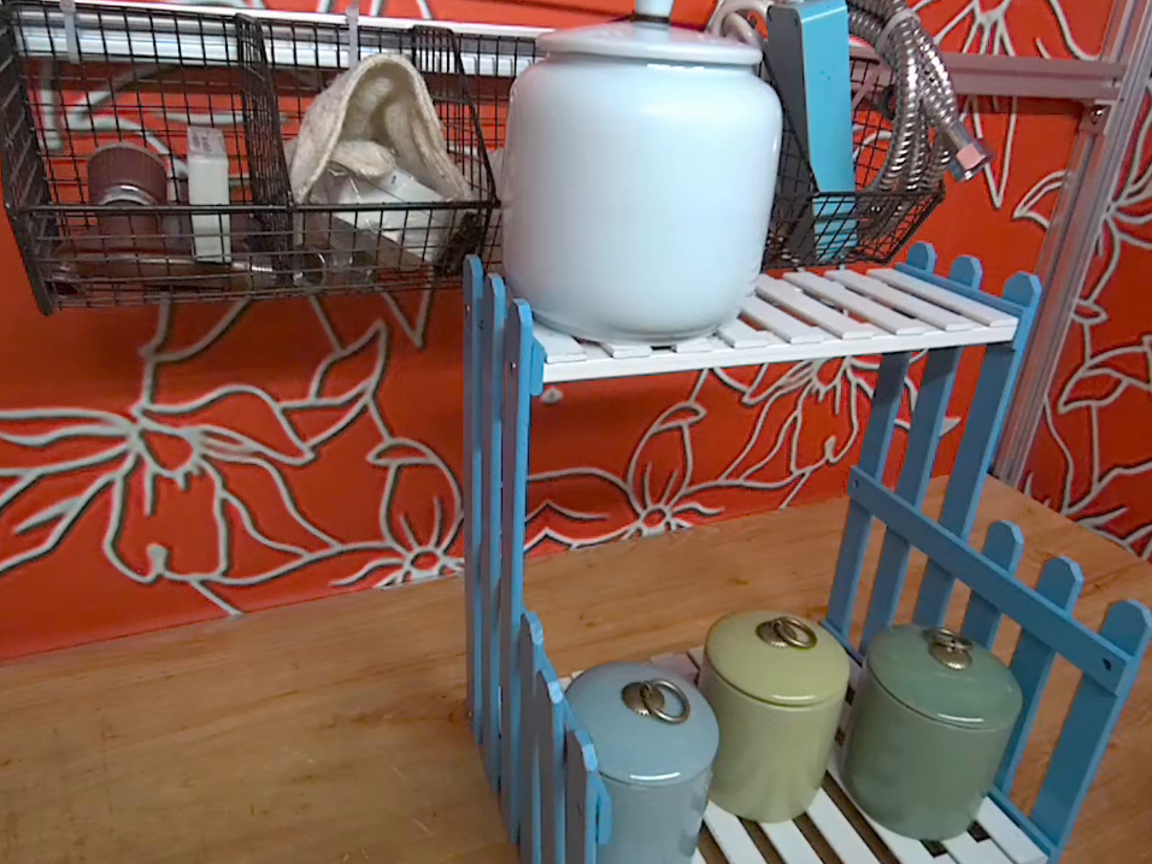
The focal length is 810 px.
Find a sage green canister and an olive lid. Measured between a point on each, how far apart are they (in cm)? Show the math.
Sage green canister: at (935, 715), depth ~ 42.9 cm
Olive lid: at (775, 654), depth ~ 44.7 cm
Difference in the image plane ~ 8.4 cm
Depth difference = 44.7 - 42.9 = 1.8 cm
Distance = sqrt(difference in the image plane**2 + depth difference**2) = sqrt(8.4**2 + 1.8**2) = 8.6 cm
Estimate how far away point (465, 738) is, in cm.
52.8
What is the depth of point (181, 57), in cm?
47.3
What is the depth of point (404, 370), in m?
0.64
